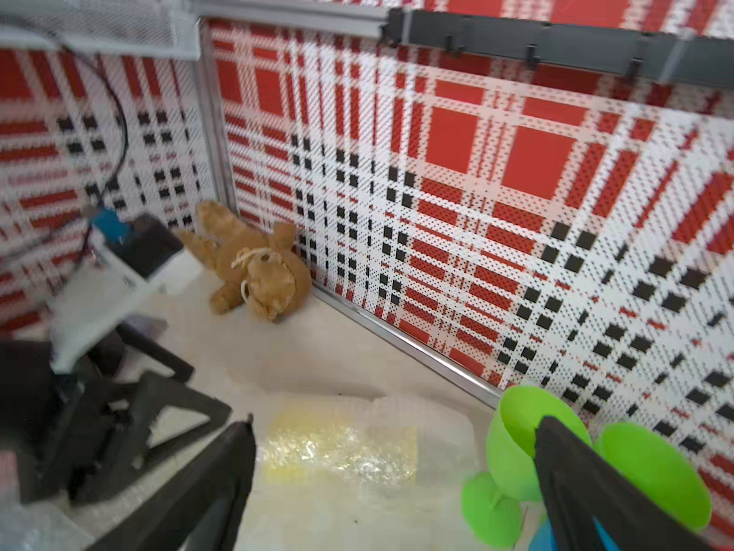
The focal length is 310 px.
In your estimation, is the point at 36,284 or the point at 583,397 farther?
the point at 36,284

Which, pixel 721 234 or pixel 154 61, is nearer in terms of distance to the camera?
pixel 721 234

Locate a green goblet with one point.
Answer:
(517, 428)

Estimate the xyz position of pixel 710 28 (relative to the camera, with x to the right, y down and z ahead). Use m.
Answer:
(0.290, -0.195, 0.236)

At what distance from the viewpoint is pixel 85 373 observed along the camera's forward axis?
0.615 feet

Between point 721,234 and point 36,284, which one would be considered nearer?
point 721,234

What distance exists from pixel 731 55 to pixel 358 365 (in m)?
0.53

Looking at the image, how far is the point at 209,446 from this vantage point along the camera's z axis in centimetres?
8.4

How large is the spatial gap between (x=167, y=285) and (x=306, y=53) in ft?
1.44

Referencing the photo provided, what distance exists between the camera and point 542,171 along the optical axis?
0.36 meters

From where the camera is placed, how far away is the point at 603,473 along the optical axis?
0.07 metres

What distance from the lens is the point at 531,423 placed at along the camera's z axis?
316 mm

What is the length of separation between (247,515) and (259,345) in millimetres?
243

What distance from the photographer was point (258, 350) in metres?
0.55

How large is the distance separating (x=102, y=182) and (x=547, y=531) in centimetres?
79.4

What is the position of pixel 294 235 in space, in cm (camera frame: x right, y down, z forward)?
(-14.6, -7.7, 64.6)

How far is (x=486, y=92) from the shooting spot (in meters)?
0.36

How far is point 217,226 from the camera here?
0.67m
